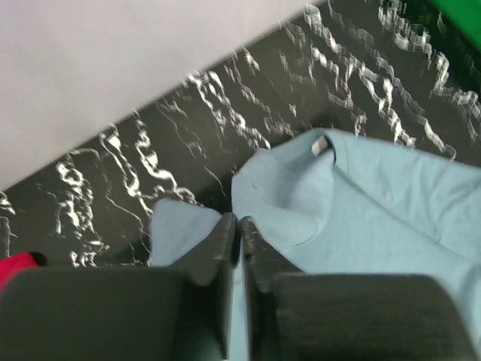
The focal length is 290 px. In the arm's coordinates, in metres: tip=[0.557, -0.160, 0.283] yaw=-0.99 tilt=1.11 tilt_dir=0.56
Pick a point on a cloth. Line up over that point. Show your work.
Cloth: pixel (359, 204)
Spot straight below the gripper: (230, 243)
Offset right in the image: about 0.185 m
Offset up in the image: about 0.057 m
Image right, in the arm's axes = (cos(yaw), sin(yaw)) = (cos(-0.99), sin(-0.99)) = (0.549, -0.836)
Image up, in the arm's axes = (-sin(yaw), cos(yaw)) = (0.836, 0.549)
Move = offset right * image right + offset up * image up = 0.185 * (0.549, -0.836) + 0.057 * (0.836, 0.549) = (0.149, -0.123) m
Target = tip + move = (0.557, -0.160) + (0.149, -0.123) = (0.706, -0.283) m
Length of the move = sqrt(0.149^2 + (-0.123)^2) = 0.193 m
Lined up already (within 0.02 m)? 0.193 >= 0.02, so no
